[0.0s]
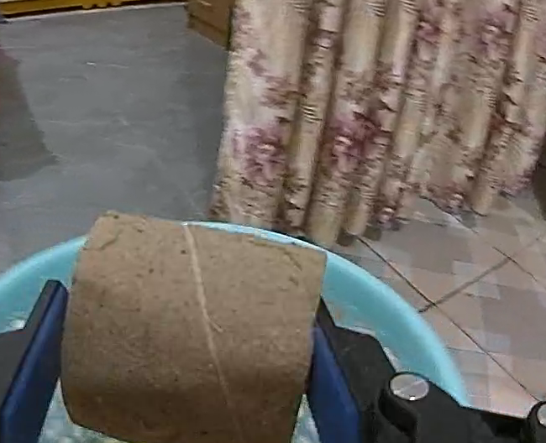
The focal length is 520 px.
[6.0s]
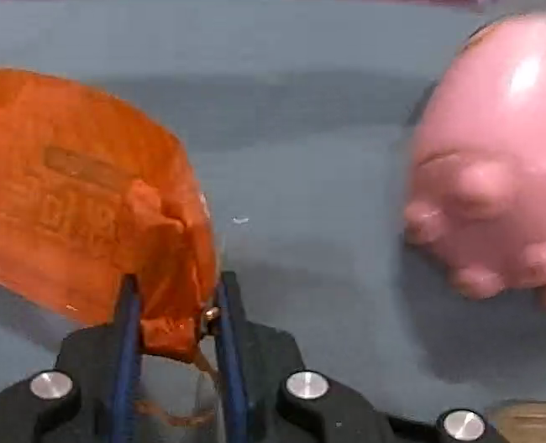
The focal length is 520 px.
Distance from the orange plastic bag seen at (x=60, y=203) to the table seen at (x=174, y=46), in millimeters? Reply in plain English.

The real-world distance between the table seen at (x=174, y=46) and the orange plastic bag seen at (x=60, y=203) is approximately 111 mm.

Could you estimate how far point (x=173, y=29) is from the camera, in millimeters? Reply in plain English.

From where the picture was taken, point (x=173, y=29) is about 230 mm away.

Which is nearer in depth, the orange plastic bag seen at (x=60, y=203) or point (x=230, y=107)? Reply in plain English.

Between the orange plastic bag seen at (x=60, y=203) and point (x=230, y=107), the one more in the foreground is the orange plastic bag seen at (x=60, y=203).

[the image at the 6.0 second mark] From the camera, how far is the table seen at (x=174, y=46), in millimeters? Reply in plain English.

Measured from the camera, the table seen at (x=174, y=46) is 220 mm away.

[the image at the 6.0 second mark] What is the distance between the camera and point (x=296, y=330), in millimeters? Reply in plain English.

The camera sees point (x=296, y=330) at a depth of 149 mm.

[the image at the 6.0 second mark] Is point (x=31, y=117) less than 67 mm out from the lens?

no

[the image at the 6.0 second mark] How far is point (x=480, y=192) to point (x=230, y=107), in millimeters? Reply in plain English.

Taking depth into account, point (x=480, y=192) and point (x=230, y=107) are 106 mm apart.

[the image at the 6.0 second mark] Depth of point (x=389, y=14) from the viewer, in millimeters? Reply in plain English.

The range from the camera to point (x=389, y=14) is 258 mm.

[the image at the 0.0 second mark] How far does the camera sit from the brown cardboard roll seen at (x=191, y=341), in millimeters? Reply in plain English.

The estimated depth of the brown cardboard roll seen at (x=191, y=341) from the camera is 107 mm.

